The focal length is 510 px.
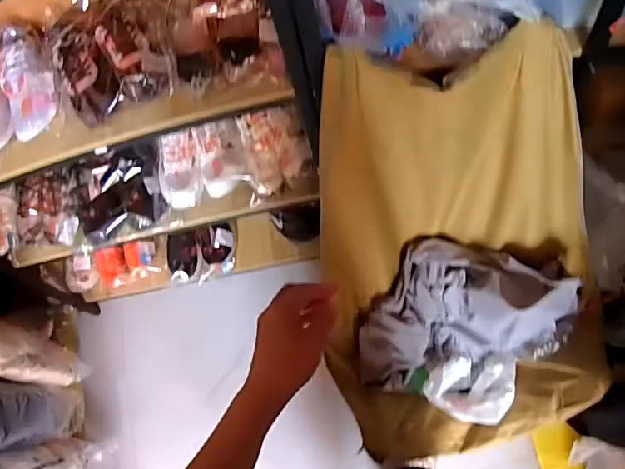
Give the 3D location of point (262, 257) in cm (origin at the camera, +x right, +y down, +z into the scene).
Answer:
(-14.9, 6.7, 151.3)

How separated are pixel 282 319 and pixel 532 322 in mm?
646

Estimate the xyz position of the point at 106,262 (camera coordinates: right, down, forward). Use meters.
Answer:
(-0.659, 0.086, 1.531)

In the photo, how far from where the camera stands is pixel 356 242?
0.954 meters

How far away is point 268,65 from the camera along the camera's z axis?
0.763 metres

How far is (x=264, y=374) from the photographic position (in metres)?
0.454

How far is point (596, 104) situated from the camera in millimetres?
972

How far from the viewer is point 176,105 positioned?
765 millimetres

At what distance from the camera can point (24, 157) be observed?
81.1 cm

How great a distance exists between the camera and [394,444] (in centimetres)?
93.2

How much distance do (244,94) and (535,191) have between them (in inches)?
21.89

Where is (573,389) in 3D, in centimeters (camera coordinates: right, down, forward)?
(50.2, 29.9, 86.2)

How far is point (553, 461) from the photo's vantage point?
1.155 meters

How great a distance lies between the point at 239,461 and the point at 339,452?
42.68 inches

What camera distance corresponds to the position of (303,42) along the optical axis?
0.661 metres

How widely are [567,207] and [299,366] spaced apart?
0.691m
